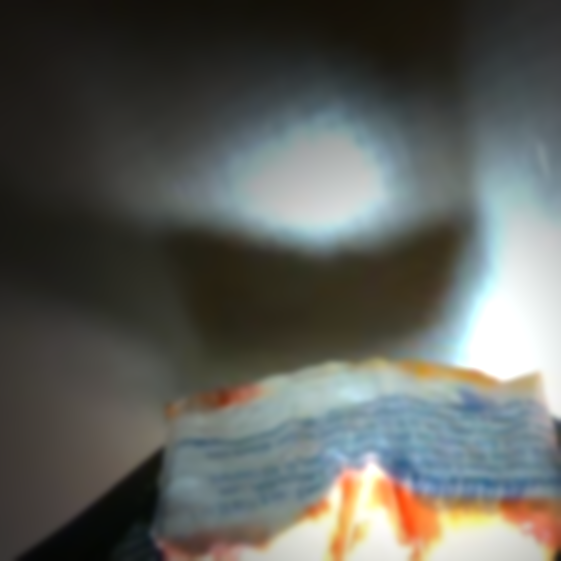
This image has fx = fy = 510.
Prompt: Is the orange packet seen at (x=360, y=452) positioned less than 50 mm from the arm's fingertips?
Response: Yes.

